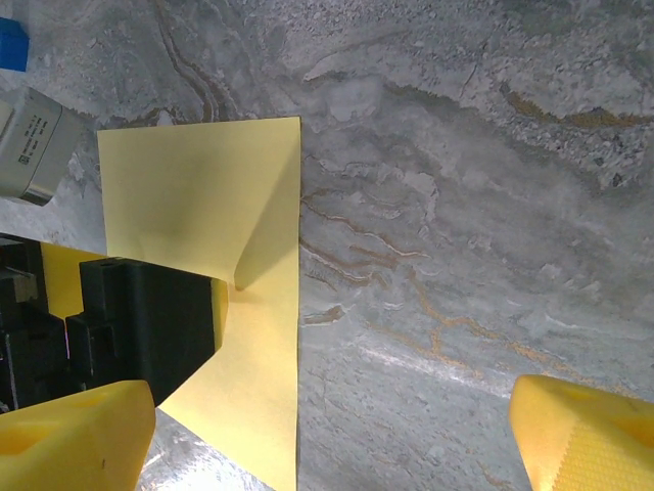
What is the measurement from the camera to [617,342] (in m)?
0.113

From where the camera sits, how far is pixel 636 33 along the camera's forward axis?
10.1 centimetres

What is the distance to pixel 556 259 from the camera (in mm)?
120

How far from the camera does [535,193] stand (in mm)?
120

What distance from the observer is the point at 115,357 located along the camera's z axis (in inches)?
5.84

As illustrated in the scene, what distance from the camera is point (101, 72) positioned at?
272 mm

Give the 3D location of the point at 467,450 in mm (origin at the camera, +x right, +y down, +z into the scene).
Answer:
(51, 75, 146)

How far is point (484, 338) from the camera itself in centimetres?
13.6

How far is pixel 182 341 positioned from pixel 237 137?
100mm

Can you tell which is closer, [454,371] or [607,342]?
[607,342]

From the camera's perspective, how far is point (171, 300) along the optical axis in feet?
0.521

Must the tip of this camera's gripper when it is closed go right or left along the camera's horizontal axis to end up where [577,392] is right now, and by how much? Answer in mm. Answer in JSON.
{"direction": "right", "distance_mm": 49}

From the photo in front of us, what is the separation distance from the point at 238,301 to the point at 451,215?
0.413ft

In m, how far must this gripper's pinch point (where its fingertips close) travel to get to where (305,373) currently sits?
0.103

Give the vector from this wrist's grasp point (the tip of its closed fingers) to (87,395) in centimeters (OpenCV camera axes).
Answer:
(-5.2, -0.4, -1.0)

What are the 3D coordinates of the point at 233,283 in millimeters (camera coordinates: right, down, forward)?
(-51, 20, 216)

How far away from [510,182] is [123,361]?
0.152m

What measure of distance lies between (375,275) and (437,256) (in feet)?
0.092

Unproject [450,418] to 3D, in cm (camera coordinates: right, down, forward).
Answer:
(4.6, 6.5, 14.8)

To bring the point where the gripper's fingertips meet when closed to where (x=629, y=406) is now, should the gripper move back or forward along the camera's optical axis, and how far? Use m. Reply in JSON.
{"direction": "back", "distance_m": 0.021}

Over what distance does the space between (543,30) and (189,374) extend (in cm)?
17.7

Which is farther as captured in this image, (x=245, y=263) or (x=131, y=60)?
(x=131, y=60)

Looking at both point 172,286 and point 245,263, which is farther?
point 245,263

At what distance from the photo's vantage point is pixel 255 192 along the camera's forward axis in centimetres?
19.5

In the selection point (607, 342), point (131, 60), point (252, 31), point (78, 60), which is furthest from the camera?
point (78, 60)

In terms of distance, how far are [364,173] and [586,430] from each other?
111 mm

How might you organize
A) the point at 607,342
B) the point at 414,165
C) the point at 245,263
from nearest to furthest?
1. the point at 607,342
2. the point at 414,165
3. the point at 245,263
